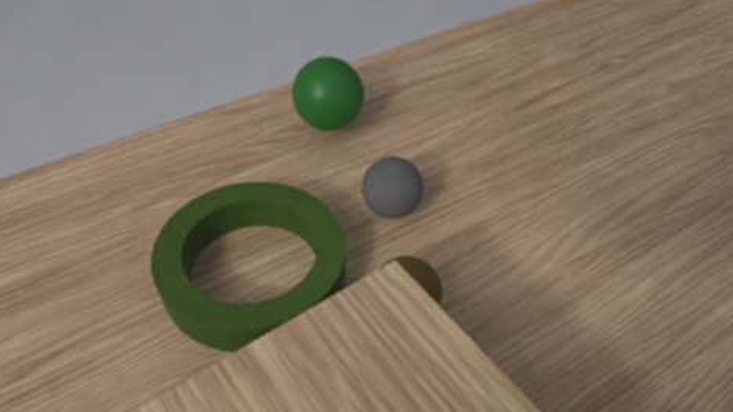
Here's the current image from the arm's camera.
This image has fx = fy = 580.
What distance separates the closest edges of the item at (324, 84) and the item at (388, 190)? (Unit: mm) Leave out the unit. 53
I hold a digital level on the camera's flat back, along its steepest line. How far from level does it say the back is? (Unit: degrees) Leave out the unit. 44
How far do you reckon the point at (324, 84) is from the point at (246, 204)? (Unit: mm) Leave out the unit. 103
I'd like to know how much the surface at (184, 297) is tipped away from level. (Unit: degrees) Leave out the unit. 0
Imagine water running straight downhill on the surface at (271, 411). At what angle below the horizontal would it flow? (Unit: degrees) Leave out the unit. 0
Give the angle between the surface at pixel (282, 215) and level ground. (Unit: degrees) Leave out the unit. 90
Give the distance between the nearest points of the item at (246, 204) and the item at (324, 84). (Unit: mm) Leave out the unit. 68
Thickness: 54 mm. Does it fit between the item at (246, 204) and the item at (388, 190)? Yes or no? no
